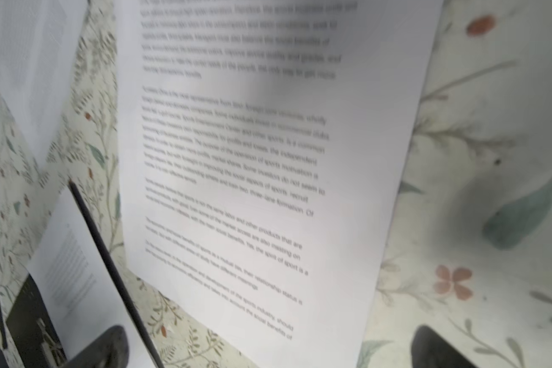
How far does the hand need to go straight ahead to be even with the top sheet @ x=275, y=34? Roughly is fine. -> About 4 in along the axis.
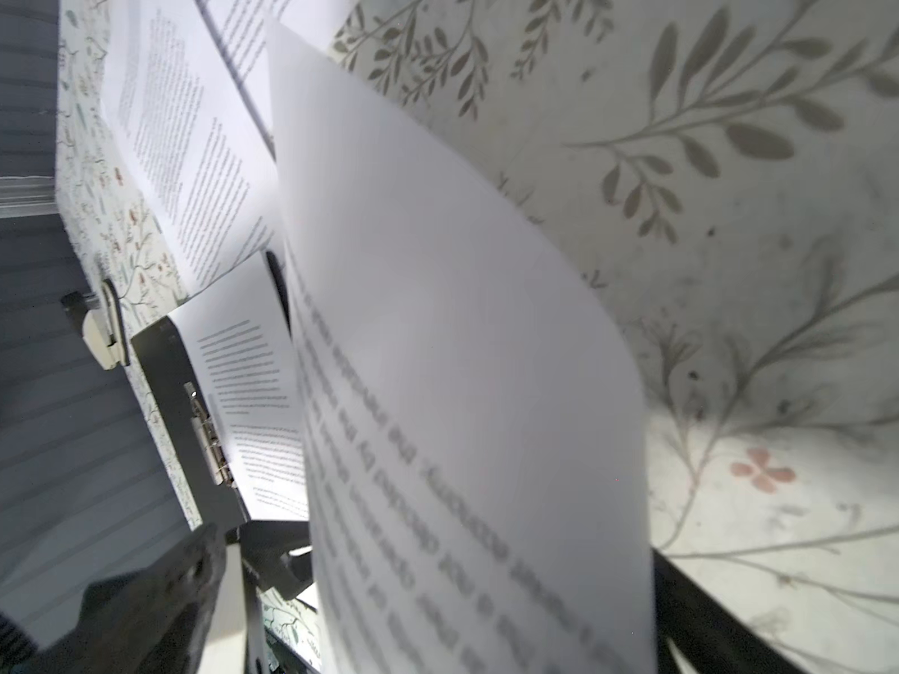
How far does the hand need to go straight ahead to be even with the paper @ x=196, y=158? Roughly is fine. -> About 9 in along the axis.
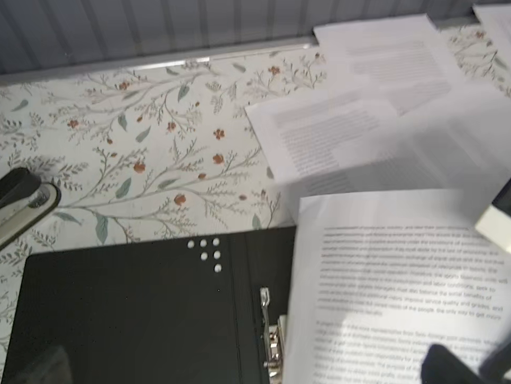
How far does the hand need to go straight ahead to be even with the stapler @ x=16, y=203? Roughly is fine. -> About 11 in along the axis.
